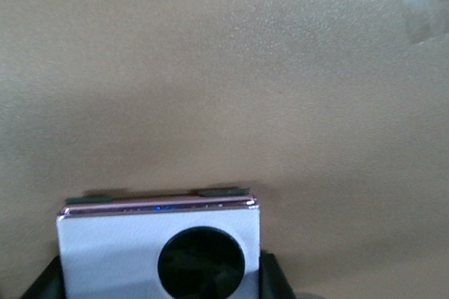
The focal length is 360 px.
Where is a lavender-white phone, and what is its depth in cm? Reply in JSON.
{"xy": [160, 270], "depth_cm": 13.3}
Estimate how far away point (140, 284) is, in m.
0.134
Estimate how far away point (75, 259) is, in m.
0.132
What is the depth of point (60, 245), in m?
0.131
